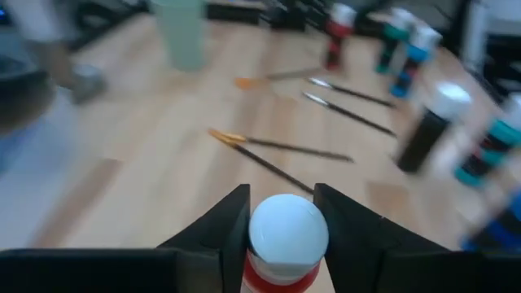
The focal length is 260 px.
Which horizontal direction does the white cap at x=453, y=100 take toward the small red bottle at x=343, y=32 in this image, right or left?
left
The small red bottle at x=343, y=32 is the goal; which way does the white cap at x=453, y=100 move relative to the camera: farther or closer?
farther
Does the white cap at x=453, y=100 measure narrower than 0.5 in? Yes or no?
no
